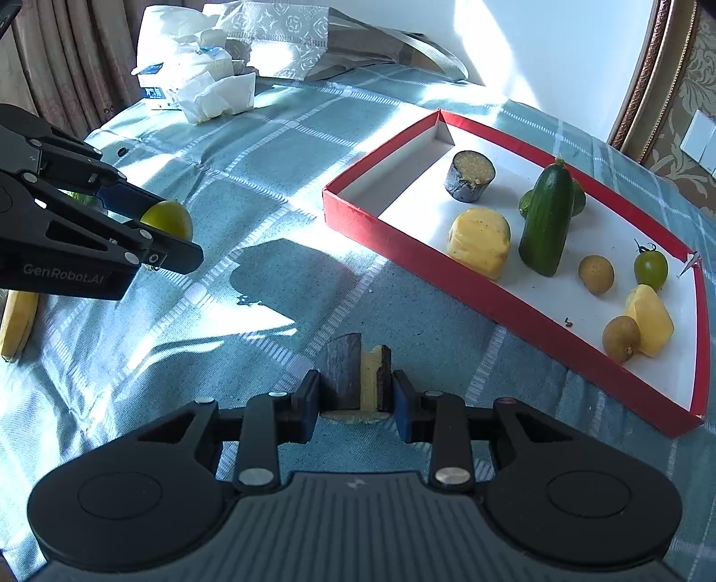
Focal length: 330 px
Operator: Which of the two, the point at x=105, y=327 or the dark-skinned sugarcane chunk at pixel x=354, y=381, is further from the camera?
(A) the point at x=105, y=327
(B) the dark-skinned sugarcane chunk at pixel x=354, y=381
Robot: (A) the point at x=105, y=327
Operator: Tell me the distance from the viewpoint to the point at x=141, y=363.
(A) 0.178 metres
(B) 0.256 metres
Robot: (A) 0.178 metres
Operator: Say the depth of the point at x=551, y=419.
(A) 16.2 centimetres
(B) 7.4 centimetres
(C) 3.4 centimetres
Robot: (B) 7.4 centimetres
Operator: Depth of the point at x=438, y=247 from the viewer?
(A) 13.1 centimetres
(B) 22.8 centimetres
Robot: (B) 22.8 centimetres
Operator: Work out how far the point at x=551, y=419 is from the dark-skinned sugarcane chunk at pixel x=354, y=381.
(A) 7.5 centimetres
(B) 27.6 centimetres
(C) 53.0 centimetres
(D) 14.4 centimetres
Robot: (A) 7.5 centimetres
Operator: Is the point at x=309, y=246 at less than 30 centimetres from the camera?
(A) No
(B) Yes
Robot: (B) Yes
